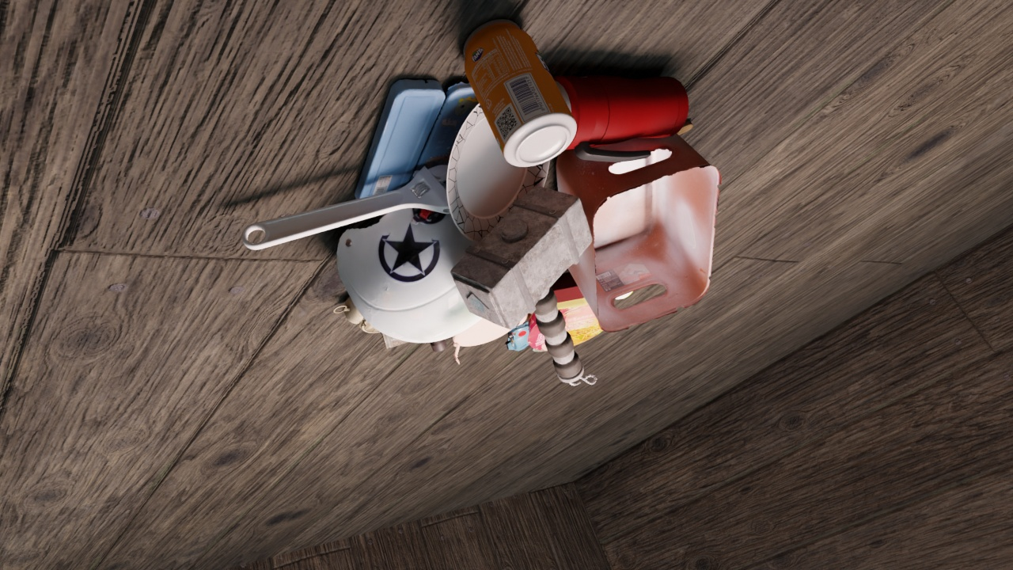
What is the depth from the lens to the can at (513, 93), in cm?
74.5
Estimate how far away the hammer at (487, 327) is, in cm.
125.4
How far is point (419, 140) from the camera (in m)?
0.858
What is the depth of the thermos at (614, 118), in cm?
88.5
